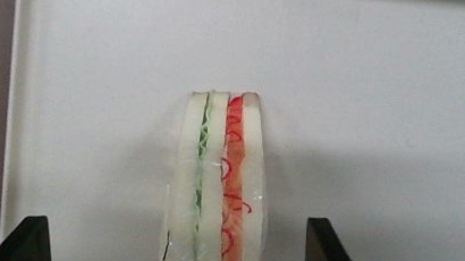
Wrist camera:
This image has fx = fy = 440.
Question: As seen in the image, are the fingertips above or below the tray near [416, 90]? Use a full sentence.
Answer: The fingertips appear below the tray near [416, 90] in the image.

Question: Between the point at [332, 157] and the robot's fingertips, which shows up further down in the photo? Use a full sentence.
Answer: In the photo, the robot's fingertips appear further down.

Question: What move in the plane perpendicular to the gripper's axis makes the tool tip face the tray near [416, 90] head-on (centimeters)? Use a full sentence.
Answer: Lining the jaws up with the tray near [416, 90] requires a translation of 15.6 cm to the right and 2.3 cm up.

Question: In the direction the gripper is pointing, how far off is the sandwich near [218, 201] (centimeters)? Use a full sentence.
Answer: The fingertips would come level with the sandwich near [218, 201] after a forward move of 8.1 cm.

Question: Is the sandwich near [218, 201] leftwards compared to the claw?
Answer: No.

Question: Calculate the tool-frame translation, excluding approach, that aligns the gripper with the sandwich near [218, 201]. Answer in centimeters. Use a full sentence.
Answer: In the gripper's frame, pointing the fingers straight at the sandwich near [218, 201] calls for a shift of 1.5 cm to the right and 2.8 cm down.

